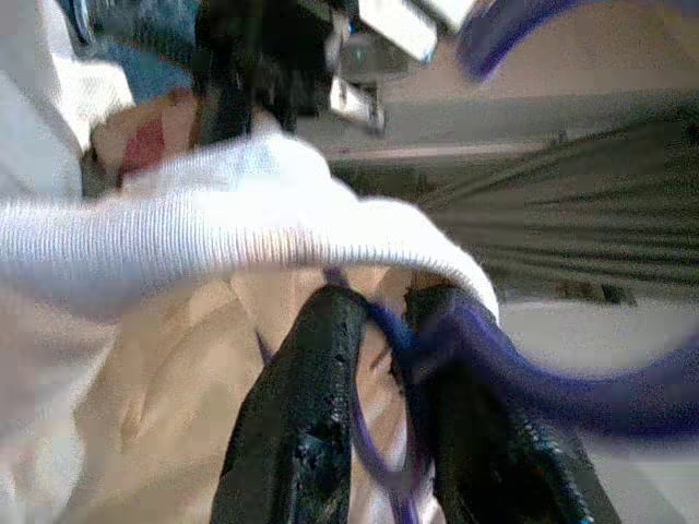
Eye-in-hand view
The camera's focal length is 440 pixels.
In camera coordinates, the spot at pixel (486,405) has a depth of 6.4 centimetres.
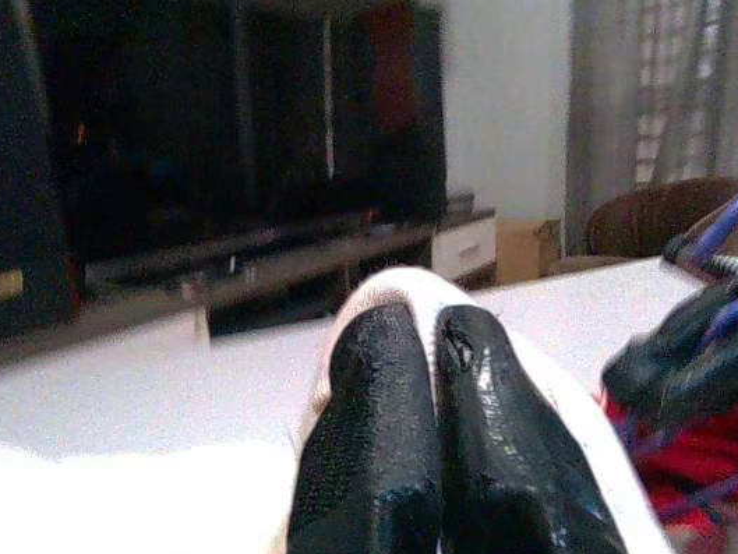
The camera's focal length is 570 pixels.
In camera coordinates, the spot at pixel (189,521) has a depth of 31.5 centimetres.
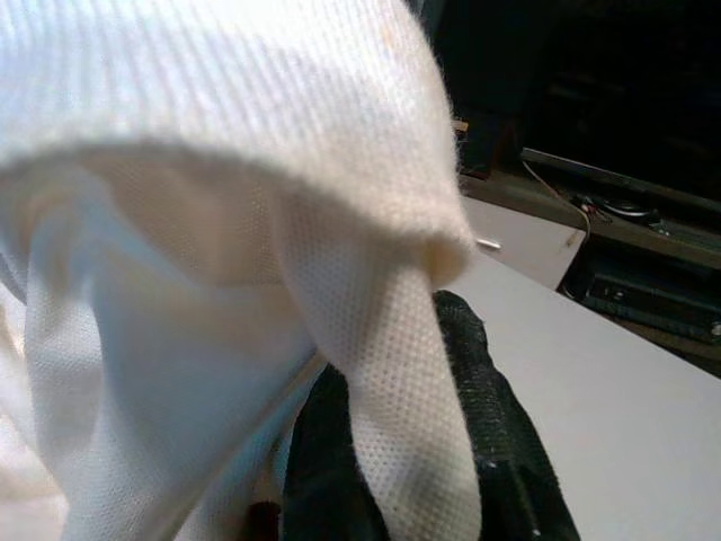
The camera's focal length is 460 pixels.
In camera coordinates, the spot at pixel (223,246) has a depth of 6.9 centimetres.
